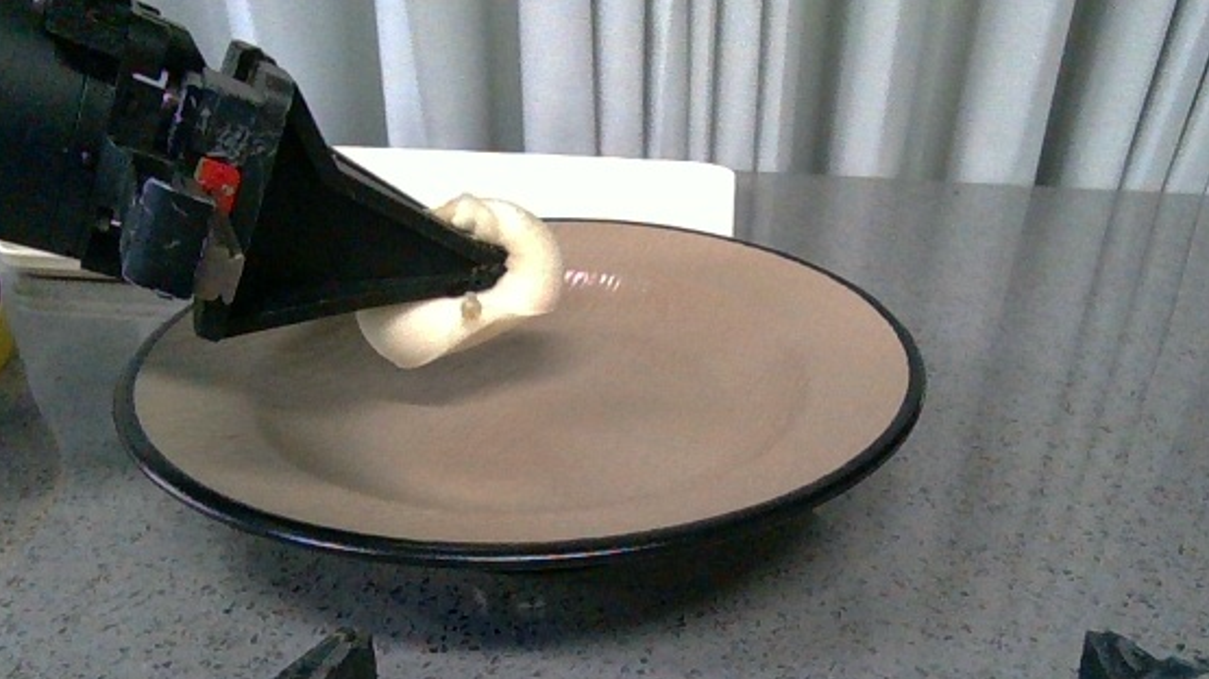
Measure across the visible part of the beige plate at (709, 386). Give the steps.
Real size: about 20.2 cm
Edge pixels: (160, 481), (897, 323)
Size in the image = sqrt((897 - 160)^2 + (481 - 323)^2) = 754 px
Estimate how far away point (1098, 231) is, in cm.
54.9
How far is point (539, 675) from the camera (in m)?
0.201
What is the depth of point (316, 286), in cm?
23.3
